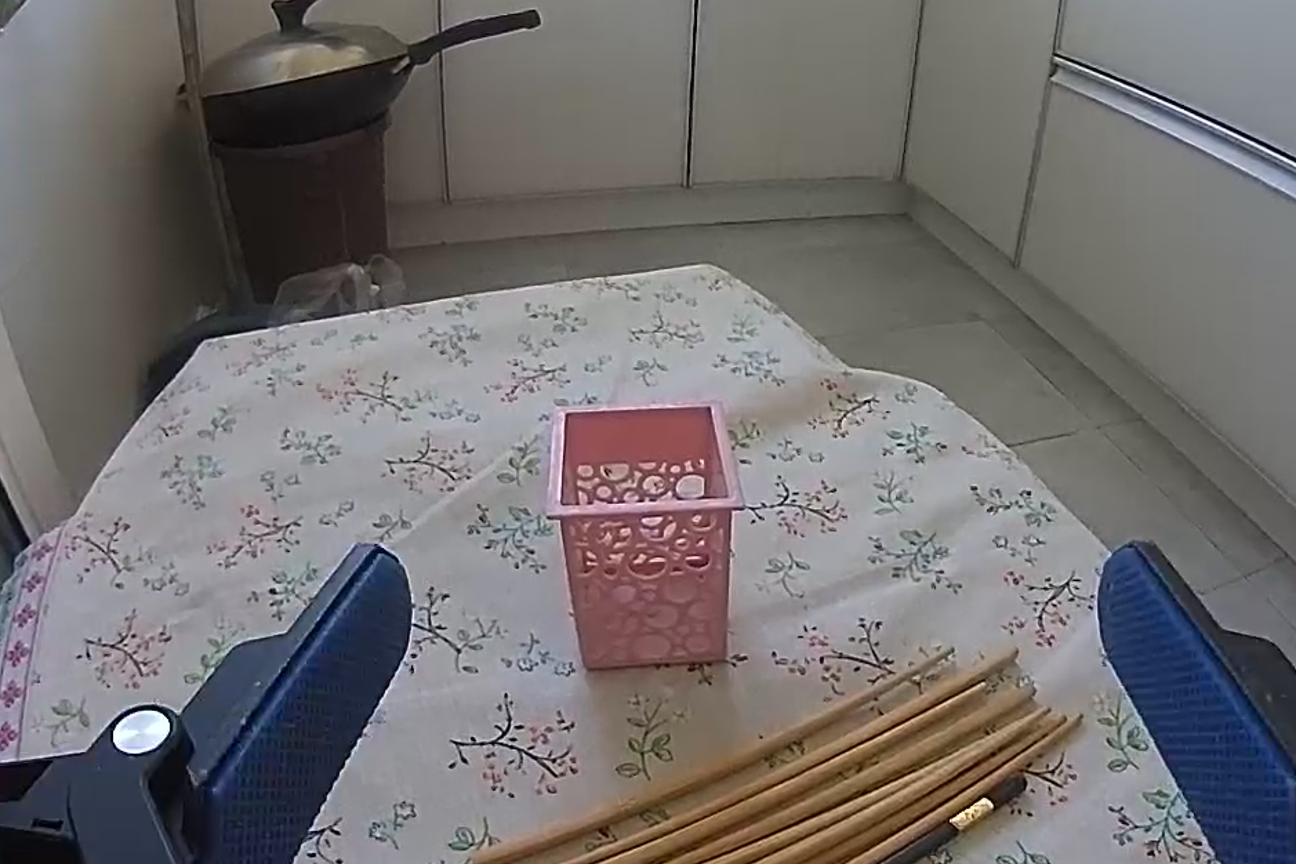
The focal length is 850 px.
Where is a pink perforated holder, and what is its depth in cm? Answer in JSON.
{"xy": [639, 552], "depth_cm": 34.1}
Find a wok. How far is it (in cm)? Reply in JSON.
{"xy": [319, 66], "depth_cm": 90.4}
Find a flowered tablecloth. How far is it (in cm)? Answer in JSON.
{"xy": [319, 467], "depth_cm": 46.8}
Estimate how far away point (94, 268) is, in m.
0.739
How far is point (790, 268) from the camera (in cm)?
141.2
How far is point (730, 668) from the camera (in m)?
0.379
